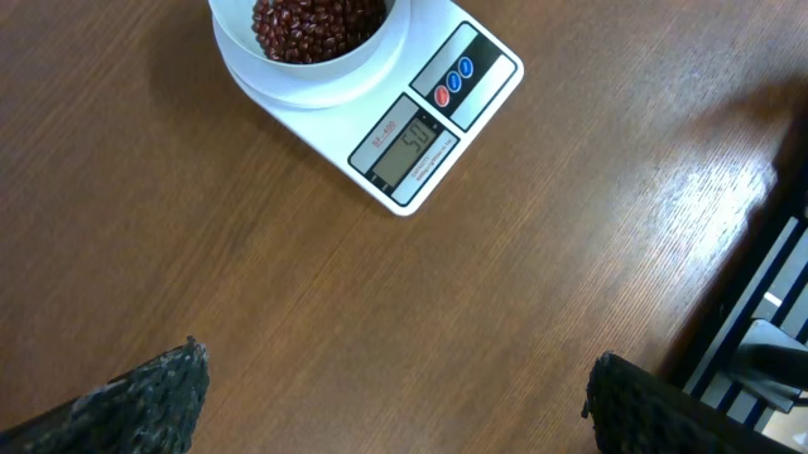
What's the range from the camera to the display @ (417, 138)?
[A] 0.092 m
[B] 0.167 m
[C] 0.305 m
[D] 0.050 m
[C] 0.305 m
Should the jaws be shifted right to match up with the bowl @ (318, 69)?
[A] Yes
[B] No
[B] No
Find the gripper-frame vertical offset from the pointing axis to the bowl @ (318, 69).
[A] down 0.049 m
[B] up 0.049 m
[B] up 0.049 m
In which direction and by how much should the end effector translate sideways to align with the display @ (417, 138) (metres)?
Right 0.009 m
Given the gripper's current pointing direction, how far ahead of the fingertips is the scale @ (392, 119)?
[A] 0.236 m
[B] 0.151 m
[A] 0.236 m
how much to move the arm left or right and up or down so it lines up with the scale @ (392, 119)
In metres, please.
Left 0.010 m and up 0.011 m
